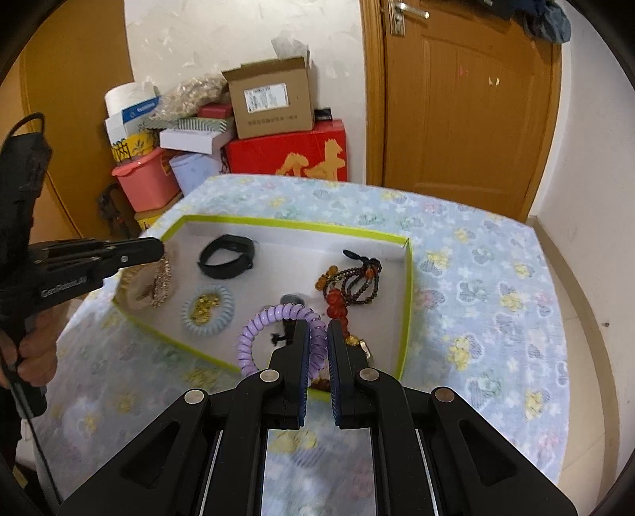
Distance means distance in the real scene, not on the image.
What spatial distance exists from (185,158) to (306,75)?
44.5 centimetres

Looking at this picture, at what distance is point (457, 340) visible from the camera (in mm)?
172

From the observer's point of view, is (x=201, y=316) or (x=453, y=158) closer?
(x=201, y=316)

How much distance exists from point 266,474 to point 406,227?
28.2 centimetres

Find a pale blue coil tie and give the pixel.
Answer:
(208,306)

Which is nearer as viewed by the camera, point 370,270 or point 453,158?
point 370,270

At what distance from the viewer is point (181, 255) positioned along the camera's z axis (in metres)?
0.275

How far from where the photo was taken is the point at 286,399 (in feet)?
0.225

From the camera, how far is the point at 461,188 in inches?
34.90

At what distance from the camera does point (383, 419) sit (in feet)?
0.182

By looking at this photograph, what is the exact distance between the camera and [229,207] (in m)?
0.344

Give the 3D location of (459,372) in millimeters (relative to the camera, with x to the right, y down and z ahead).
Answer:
(111, 82, 153)

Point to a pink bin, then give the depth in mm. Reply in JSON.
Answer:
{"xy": [145, 183], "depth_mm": 654}

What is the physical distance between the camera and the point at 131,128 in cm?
56.0

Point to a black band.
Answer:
[226, 256]

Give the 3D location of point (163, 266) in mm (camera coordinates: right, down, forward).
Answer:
(-163, 0, 225)

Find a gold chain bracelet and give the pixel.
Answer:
[161, 282]

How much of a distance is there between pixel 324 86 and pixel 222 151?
1.378ft

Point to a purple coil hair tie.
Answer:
[266, 330]

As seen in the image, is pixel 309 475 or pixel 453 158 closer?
pixel 309 475

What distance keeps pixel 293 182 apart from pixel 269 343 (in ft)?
0.887

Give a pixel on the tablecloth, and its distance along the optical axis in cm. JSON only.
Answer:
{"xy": [496, 298], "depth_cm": 19.3}

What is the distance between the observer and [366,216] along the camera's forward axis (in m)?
0.297
